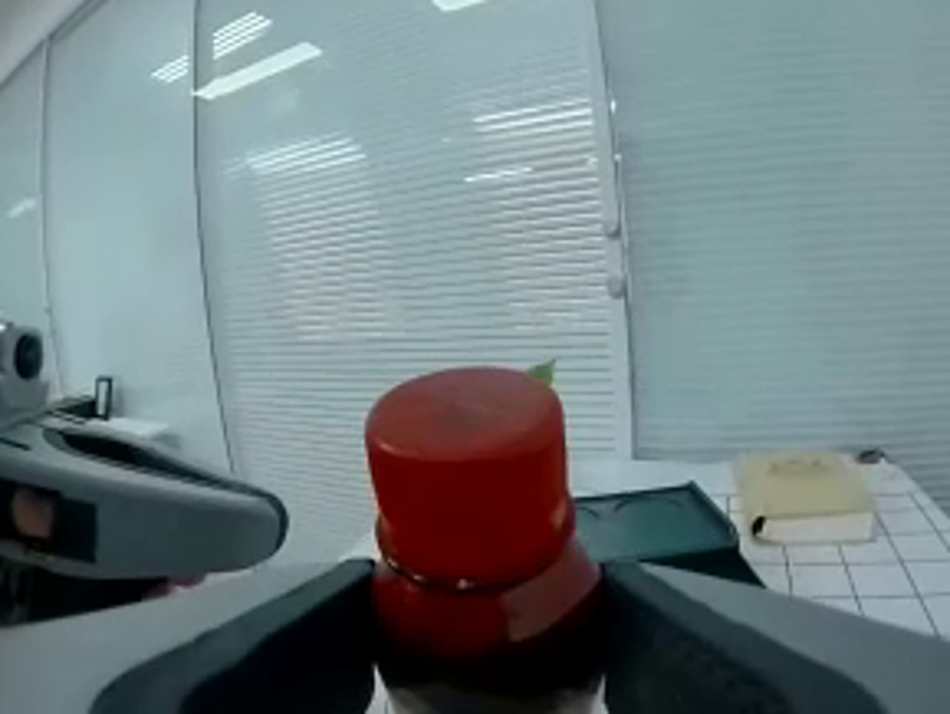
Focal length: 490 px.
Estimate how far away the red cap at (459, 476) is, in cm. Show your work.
Actual size ≈ 3.5 cm
Endpoints: (375, 483), (565, 468)
Apparent size = √((565 - 375)² + (483 - 468)²) = 191 px
Depth = focal length · actual size / apparent size = 490 · 3.5 / 191 = 9.0 cm
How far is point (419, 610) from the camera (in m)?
0.09
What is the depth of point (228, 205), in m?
1.23
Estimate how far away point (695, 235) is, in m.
0.84
